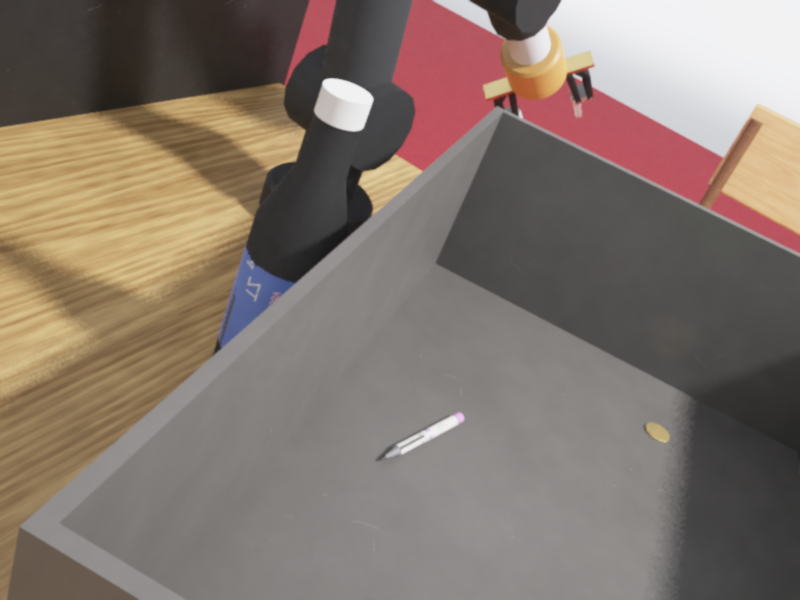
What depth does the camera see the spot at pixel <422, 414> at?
Close to 26 inches.

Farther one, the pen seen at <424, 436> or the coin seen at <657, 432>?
The coin lies farther out.

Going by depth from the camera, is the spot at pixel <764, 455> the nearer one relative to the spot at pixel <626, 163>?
Yes.

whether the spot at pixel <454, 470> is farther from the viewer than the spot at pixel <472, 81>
No.

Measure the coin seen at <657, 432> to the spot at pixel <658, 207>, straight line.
The distance is about 8 inches.

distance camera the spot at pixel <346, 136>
The camera is 19 inches from the spot at pixel <346, 136>.

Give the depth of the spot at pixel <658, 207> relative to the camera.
Somewhere near 30 inches.

